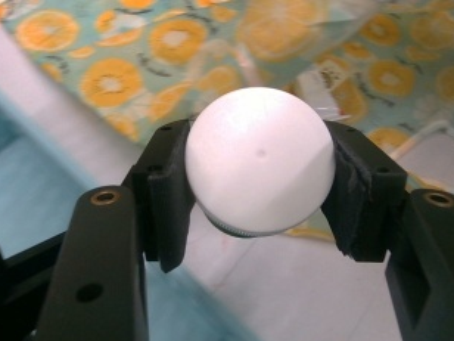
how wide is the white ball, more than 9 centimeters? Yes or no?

No

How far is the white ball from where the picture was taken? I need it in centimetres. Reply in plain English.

From the lens, the white ball is about 7.7 centimeters away.

